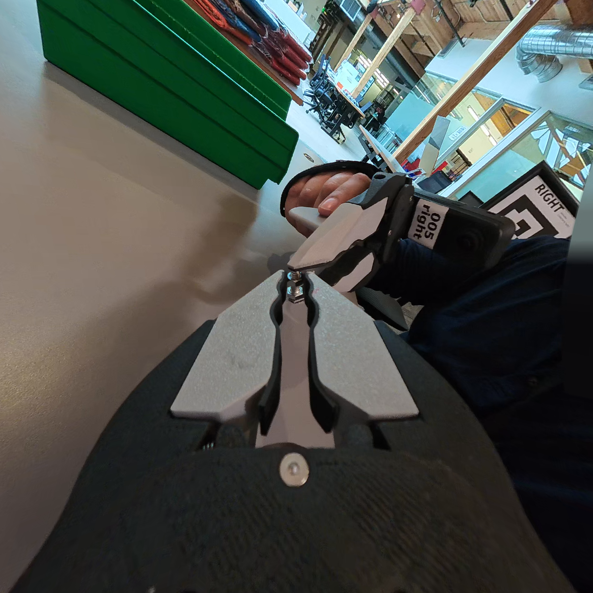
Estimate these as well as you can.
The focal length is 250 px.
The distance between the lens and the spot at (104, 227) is 198 millimetres.
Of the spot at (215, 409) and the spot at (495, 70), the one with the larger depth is the spot at (495, 70).
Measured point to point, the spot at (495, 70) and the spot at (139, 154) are 6276 millimetres apart.
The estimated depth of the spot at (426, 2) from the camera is 4996 millimetres.
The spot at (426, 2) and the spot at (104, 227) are 8051 millimetres apart.
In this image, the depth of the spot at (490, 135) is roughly 4447 millimetres.
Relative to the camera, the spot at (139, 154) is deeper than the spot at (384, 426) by 212 millimetres.
